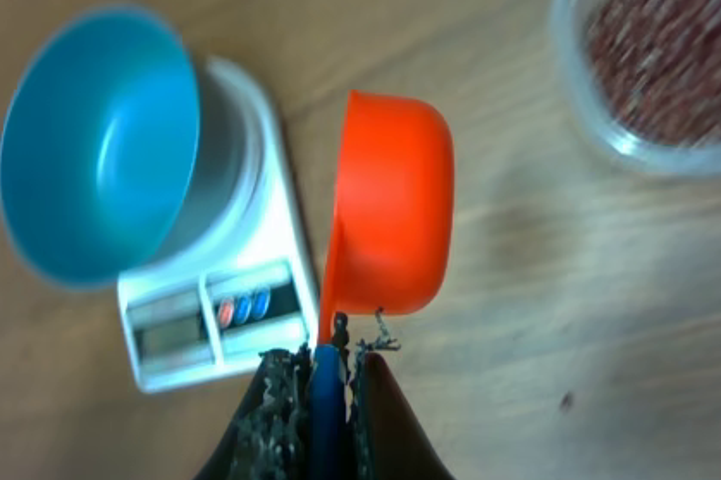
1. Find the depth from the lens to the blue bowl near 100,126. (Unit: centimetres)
roughly 40.3 centimetres
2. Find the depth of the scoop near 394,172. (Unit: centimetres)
roughly 13.4 centimetres
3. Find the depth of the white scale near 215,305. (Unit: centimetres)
roughly 37.4 centimetres
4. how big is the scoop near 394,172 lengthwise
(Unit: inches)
roughly 2.1 inches
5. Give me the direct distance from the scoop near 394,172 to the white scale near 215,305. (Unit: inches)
roughly 10.8 inches
